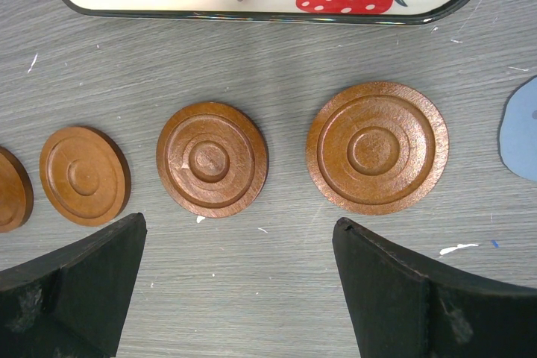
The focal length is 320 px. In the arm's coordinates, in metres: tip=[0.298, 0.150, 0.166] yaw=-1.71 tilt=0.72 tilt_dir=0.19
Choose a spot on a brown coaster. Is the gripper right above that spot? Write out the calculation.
Brown coaster: pixel (378, 142)
Going straight down, the gripper lands at: (285, 169)
Gap right in the picture ≈ 0.077 m
Gap up in the picture ≈ 0.028 m
Picture right, in the arm's axes = (cos(yaw), sin(yaw)) = (cos(-1.71), sin(-1.71)) = (-0.139, -0.990)
Picture up, in the arm's axes = (-sin(yaw), cos(yaw)) = (0.990, -0.139)
Move = gap right × picture right + gap up × picture up = 0.077 × (-0.139, -0.990) + 0.028 × (0.990, -0.139) = (0.017, -0.080) m
New position = tip + move = (0.298, 0.150) + (0.017, -0.080) = (0.315, 0.070) m
Length of the move = √(0.017² + (-0.080)²) = 0.082 m
Lined up (within 0.02 m)? 0.082 ≥ 0.02, so no
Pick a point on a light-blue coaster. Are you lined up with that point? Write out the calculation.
Light-blue coaster: pixel (532, 128)
Going straight down, the gripper lands at: (285, 169)
Gap right in the picture ≈ 0.184 m
Gap up in the picture ≈ 0.040 m
Picture right, in the arm's axes = (cos(yaw), sin(yaw)) = (cos(-1.71), sin(-1.71)) = (-0.139, -0.990)
Picture up, in the arm's axes = (-sin(yaw), cos(yaw)) = (0.990, -0.139)
Move = gap right × picture right + gap up × picture up = 0.184 × (-0.139, -0.990) + 0.040 × (0.990, -0.139) = (0.014, -0.188) m
New position = tip + move = (0.298, 0.150) + (0.014, -0.188) = (0.312, -0.038) m
Length of the move = √(0.014² + (-0.188)²) = 0.189 m
Lined up (within 0.02 m)? 0.189 ≥ 0.02, so no
